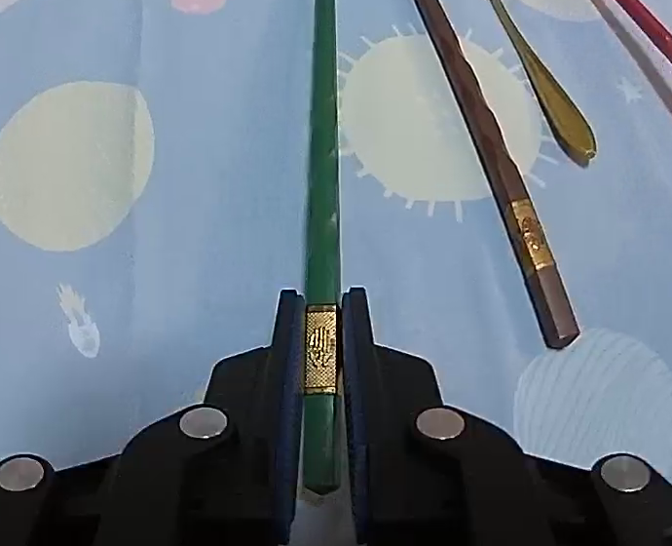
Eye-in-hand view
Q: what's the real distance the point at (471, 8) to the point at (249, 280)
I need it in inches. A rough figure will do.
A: 5
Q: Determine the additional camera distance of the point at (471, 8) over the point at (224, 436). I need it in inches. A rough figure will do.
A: 4
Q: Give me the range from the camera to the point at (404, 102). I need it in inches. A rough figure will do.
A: 7
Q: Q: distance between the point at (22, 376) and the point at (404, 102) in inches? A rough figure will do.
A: 5
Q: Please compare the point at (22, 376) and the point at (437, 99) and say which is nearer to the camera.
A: point at (22, 376)
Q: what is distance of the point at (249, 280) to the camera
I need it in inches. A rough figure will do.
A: 6
